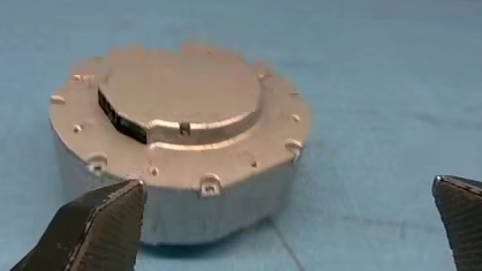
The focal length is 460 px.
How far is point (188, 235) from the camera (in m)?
0.181
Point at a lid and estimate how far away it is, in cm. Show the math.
Position in the image: (181, 93)
Endpoints: (58, 151), (306, 137)
Size in the image = √((306 - 58)² + (151 - 137)²) = 248 px
Actual size ≈ 9.8 cm
Depth = focal length × actual size / size in the image = 460 × 9.8 / 248 = 18.2 cm
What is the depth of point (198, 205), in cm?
16.8
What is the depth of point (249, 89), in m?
0.194
